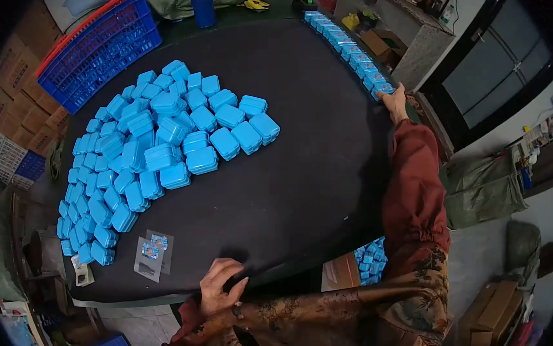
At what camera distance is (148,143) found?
365 mm

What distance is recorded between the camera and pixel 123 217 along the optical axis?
314mm

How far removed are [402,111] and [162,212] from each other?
1.898 feet

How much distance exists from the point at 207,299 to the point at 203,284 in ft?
0.092

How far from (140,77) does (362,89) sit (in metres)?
0.664

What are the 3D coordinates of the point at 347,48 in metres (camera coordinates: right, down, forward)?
(0.219, -0.391, 0.503)

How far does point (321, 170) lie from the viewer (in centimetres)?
41.7

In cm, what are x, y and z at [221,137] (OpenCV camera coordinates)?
(-10.8, -7.2, 38.1)

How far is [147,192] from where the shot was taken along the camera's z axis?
1.105 feet

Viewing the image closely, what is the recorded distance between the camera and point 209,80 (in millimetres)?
431

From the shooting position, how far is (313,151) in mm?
446

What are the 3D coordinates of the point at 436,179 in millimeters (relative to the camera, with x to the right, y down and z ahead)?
(276, 6, 260)

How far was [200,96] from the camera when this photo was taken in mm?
416

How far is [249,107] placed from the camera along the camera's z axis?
0.412 metres

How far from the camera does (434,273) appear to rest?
0.150 m

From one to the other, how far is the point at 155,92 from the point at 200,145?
230 millimetres

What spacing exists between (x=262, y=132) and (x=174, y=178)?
0.645 ft

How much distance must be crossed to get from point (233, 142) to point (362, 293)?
0.331m
